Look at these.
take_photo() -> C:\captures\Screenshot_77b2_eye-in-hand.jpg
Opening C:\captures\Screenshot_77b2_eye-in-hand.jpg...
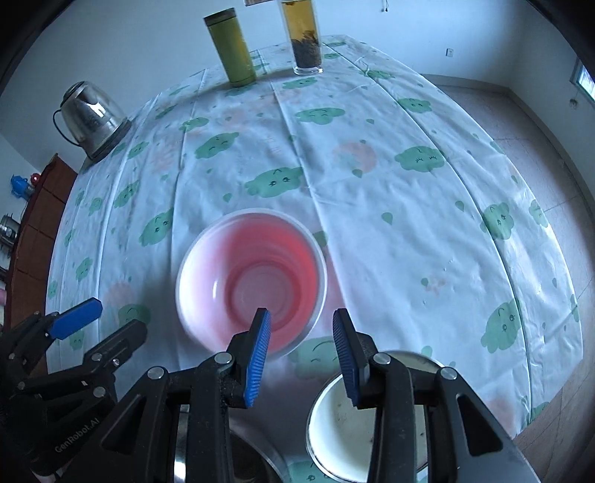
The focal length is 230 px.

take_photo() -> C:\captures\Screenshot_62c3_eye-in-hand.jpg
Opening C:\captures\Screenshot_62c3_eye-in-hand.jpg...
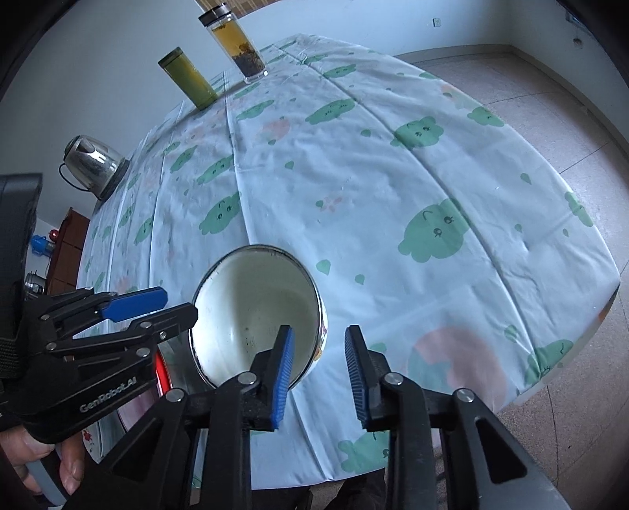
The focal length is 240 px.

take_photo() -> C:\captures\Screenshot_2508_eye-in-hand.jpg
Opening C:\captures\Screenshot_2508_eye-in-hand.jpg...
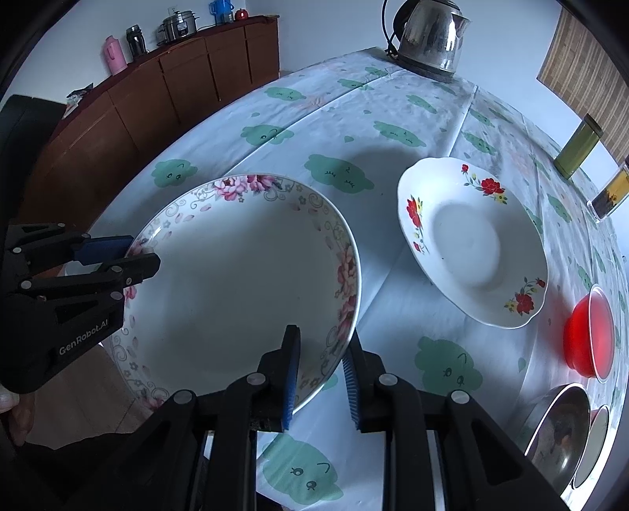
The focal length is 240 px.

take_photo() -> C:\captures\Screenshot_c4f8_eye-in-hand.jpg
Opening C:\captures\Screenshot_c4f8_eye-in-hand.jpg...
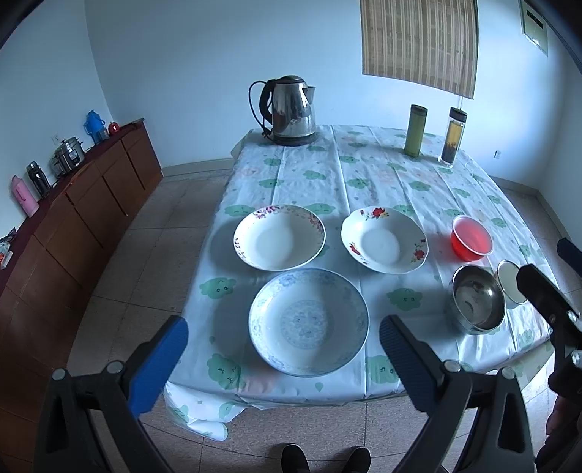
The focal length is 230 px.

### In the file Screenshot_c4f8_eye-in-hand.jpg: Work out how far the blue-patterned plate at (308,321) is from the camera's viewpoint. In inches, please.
About 13.4 inches

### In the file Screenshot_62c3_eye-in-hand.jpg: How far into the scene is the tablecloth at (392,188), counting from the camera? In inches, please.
About 7.7 inches

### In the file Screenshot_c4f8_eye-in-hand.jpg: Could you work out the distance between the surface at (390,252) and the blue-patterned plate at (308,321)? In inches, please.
About 8.4 inches

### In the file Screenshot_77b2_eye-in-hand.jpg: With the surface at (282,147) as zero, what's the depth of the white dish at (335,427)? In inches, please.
About -4.6 inches

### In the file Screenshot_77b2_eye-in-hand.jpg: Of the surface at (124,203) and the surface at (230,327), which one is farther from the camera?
The surface at (124,203)

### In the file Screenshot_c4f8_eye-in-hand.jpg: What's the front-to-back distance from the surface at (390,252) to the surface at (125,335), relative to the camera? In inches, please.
About 26.7 inches

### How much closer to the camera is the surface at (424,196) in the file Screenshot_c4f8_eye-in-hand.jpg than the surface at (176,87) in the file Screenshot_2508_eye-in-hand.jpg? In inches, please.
23.0 inches

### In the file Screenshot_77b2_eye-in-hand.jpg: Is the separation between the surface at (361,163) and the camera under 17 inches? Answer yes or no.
Yes

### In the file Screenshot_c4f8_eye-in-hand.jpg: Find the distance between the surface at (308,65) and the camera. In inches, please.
About 61.2 inches

